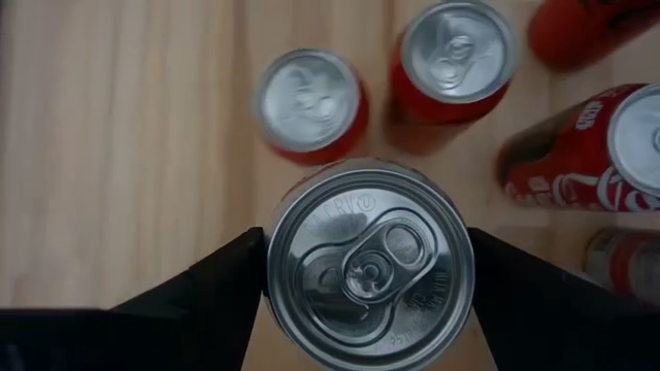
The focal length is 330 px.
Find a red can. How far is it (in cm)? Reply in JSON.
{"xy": [579, 163], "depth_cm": 16.7}
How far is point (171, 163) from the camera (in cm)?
30.4
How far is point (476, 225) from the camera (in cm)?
27.0
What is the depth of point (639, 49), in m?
0.26
